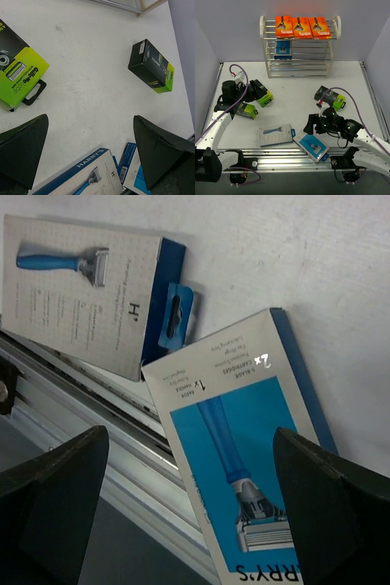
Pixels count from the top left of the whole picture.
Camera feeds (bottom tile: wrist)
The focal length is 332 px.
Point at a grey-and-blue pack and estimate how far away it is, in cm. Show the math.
Pixel: (83, 287)
Edges: (85, 360), (103, 227)
Span in the image = √((103 − 85)² + (360 − 227)²) = 134 px
Real span ≈ 11.0 cm
Distance from the camera = focal length × real span ÷ span in the image = 332 × 11.0 ÷ 134 = 27.3 cm
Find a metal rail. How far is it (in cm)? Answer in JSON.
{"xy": [125, 449], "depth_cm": 33.5}
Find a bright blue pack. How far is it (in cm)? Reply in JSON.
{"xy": [247, 472], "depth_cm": 23.0}
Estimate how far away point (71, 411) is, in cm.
36.7
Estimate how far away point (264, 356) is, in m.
0.21
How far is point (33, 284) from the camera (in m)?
0.31
